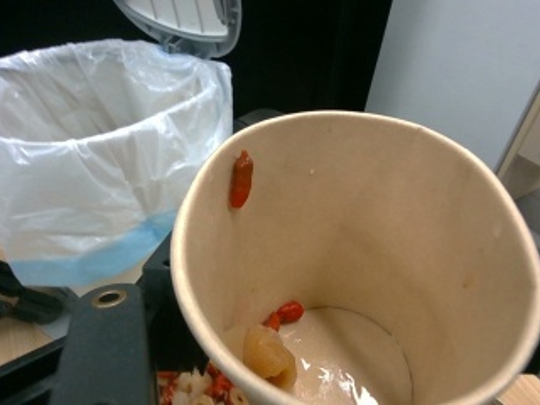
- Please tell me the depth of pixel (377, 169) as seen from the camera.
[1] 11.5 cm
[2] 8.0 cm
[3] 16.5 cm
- 1
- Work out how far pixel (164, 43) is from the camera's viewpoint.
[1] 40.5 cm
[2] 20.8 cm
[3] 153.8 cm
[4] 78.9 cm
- 1
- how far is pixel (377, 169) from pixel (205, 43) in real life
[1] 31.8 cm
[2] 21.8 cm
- 1
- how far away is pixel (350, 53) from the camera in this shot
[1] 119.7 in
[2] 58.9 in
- 2
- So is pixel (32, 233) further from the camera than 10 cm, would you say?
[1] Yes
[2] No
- 1
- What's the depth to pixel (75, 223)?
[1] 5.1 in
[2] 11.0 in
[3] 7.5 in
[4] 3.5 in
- 2
